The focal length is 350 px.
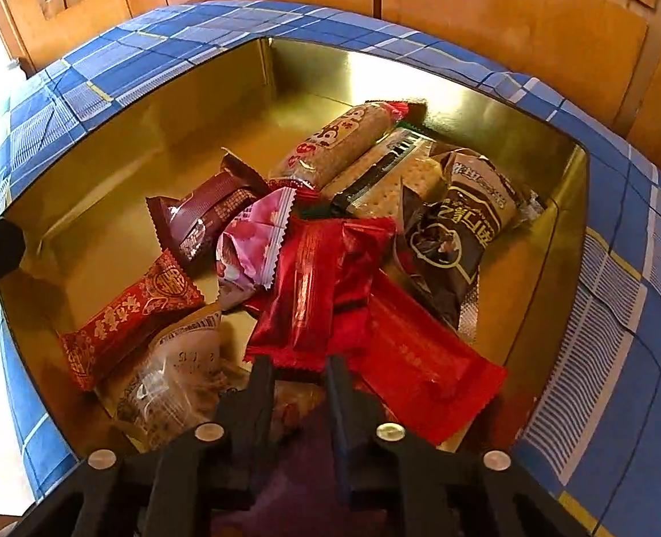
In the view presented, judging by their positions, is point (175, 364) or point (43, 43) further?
point (43, 43)

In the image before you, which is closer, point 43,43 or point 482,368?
point 482,368

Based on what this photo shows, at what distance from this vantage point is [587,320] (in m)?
0.165

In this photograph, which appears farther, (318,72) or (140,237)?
(318,72)

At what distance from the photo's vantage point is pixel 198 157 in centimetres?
24.1

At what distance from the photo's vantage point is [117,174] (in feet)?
0.727

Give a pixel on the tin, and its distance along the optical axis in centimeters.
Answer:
(192, 141), 25.3 centimeters

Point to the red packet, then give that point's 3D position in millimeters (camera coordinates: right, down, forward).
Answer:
(307, 295), at (-9, 11, 138)

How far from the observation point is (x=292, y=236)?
15.2cm

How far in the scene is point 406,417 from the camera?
12.5 cm

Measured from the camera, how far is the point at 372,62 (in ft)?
0.744

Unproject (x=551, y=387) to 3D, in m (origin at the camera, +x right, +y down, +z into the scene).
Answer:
(0.112, 0.059, 0.144)

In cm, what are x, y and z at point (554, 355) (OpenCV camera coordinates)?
(7.6, 2.9, 9.8)

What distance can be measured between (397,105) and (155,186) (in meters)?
0.180

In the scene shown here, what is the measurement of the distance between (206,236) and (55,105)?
0.447 metres

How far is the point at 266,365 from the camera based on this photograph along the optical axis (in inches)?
4.14

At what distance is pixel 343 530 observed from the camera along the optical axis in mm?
89

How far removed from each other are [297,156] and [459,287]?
111 mm

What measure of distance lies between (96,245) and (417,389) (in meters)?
0.209
